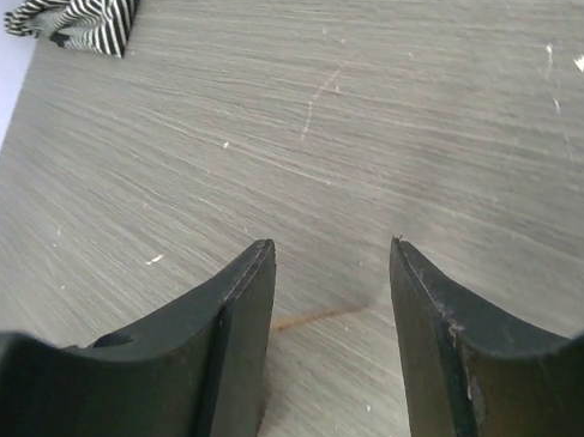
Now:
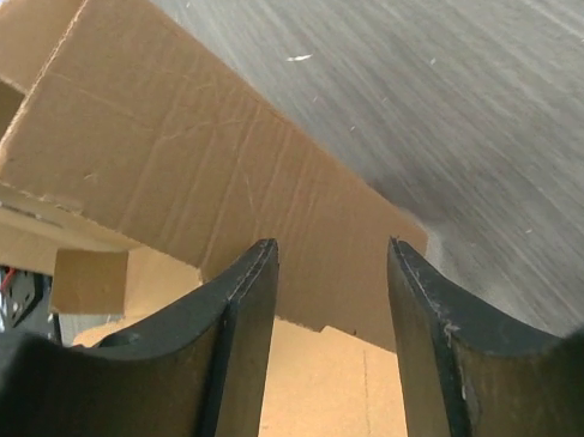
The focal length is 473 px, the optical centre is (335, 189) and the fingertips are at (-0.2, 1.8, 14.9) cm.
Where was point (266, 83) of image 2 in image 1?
[137, 288]
